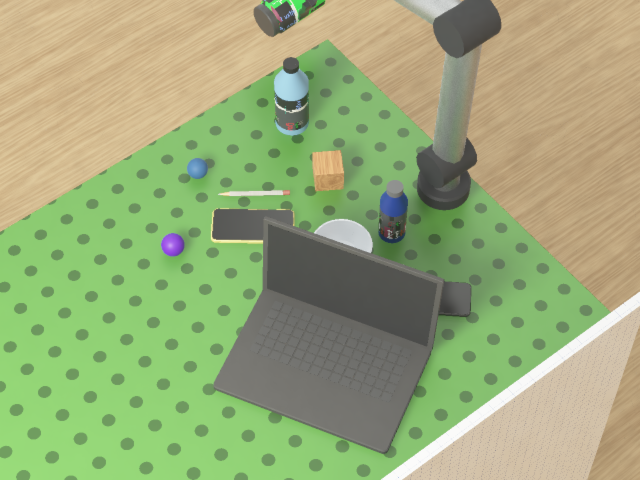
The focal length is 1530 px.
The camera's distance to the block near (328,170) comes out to 2.85 m.
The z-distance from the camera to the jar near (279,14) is 2.95 m.
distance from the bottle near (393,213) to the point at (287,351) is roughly 0.31 m
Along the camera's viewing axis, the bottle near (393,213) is 2.74 m out.
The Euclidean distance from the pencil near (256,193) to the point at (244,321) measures 0.28 m.
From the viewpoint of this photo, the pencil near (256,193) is 2.88 m away.
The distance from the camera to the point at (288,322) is 2.71 m.
